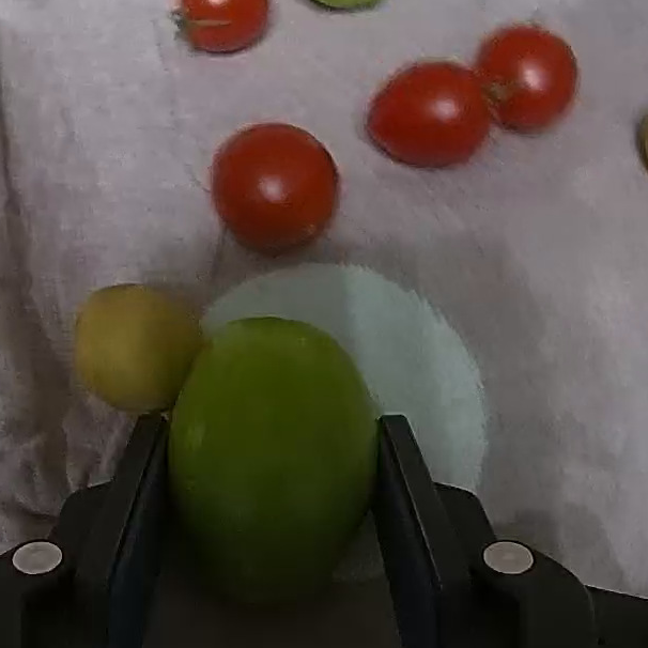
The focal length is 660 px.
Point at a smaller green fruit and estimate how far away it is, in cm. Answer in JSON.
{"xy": [134, 336], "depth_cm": 11.8}
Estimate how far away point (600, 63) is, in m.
0.186
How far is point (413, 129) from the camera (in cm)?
15.6
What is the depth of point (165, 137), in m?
0.176
